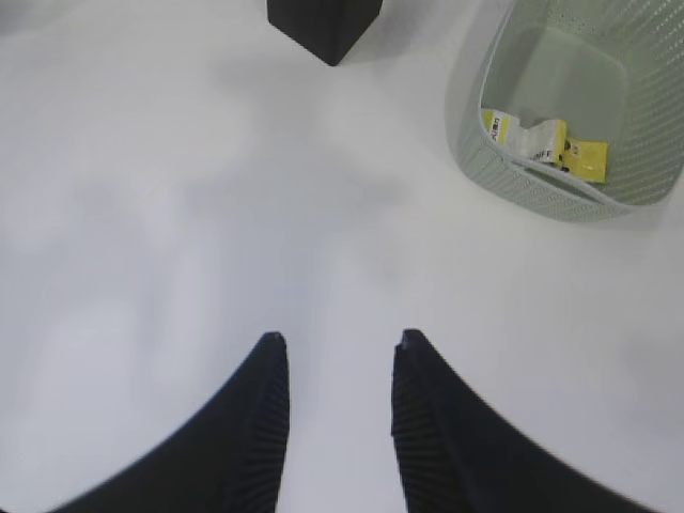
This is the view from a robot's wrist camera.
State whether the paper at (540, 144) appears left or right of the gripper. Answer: right
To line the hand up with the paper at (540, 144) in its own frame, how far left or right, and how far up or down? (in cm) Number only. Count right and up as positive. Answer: 17.3, -3.8
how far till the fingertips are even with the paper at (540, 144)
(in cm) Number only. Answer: 32.4
